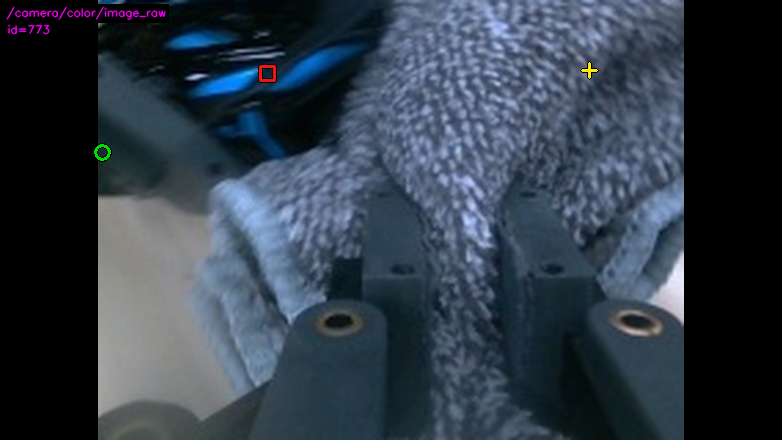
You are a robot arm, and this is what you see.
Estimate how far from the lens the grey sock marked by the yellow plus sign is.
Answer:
approximately 91 millimeters
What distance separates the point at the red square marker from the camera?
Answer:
approximately 120 millimeters
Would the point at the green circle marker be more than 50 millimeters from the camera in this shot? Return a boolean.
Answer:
true
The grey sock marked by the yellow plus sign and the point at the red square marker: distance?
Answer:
approximately 63 millimeters
